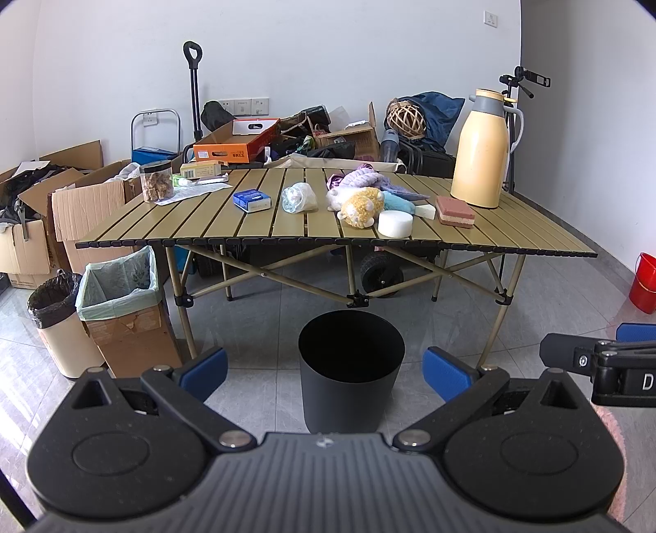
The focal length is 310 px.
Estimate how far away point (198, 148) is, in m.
0.971
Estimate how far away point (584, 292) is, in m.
1.279
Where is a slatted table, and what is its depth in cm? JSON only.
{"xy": [204, 226], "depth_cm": 53.1}
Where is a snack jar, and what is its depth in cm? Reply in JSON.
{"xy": [156, 181], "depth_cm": 64.2}
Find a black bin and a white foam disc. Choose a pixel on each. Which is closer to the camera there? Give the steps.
Black bin: pixel (351, 373), depth ≈ 77.5 cm
White foam disc: pixel (394, 223), depth ≈ 51.0 cm
Compare the depths: 51.0 < 77.5
Closer to the camera: white foam disc
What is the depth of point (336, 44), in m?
1.179
